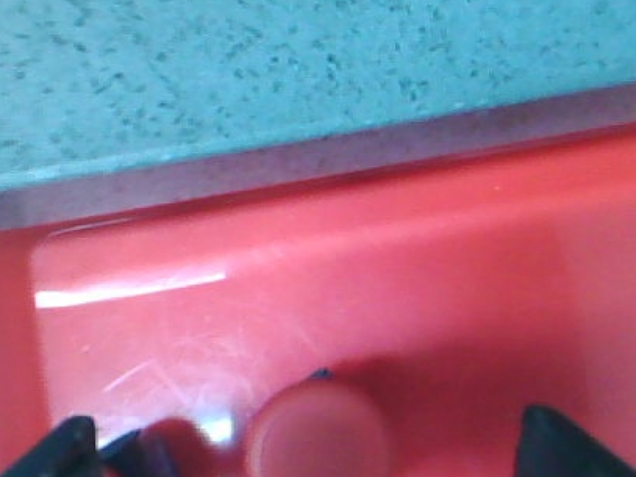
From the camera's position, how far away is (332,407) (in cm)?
18.8

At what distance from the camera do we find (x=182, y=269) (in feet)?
0.878

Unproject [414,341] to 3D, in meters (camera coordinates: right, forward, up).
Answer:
(0.033, 0.264, -0.035)

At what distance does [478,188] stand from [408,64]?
98mm

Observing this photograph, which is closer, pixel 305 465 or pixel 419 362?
pixel 305 465

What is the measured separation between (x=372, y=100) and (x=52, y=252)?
0.463ft

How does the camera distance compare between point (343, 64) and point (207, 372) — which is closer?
point (343, 64)

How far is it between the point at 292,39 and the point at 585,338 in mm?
150

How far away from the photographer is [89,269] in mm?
268

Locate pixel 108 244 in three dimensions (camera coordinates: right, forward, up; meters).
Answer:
(-0.073, 0.269, -0.002)

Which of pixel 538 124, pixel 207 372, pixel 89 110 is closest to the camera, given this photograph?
pixel 89 110

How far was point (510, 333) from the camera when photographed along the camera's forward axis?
265mm

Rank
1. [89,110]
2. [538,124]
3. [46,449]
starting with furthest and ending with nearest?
[538,124] → [89,110] → [46,449]

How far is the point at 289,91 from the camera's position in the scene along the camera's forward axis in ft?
0.597

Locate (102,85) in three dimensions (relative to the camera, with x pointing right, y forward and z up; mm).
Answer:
(-51, 182, 36)

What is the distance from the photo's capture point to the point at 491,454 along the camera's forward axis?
25.9 centimetres

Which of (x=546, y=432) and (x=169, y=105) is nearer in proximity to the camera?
(x=546, y=432)

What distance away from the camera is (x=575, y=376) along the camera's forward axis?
0.263 m

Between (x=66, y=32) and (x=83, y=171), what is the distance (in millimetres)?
34

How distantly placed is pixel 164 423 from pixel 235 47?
0.136m

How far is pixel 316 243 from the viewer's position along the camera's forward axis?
0.269 m

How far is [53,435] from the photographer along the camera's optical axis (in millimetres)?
103

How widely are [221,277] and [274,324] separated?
0.025 m
